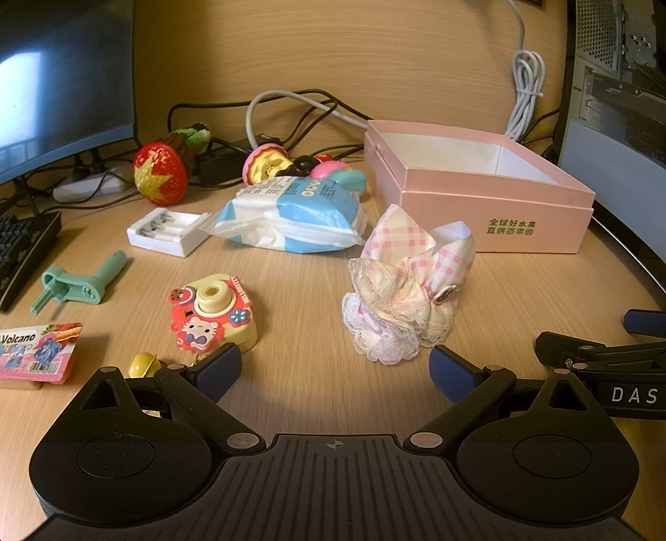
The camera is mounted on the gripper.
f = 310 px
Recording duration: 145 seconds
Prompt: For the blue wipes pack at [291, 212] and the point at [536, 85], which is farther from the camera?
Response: point at [536, 85]

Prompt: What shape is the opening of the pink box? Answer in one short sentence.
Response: The opening of the pink box is rectangular.

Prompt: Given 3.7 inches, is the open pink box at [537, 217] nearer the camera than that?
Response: no

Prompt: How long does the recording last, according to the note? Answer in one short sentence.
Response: The recording lasts 145 seconds.

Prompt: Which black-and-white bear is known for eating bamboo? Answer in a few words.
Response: The giant panda

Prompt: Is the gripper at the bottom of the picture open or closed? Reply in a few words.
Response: It is open.

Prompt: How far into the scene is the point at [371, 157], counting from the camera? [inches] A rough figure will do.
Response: 12

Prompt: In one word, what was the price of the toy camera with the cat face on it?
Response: Unknown

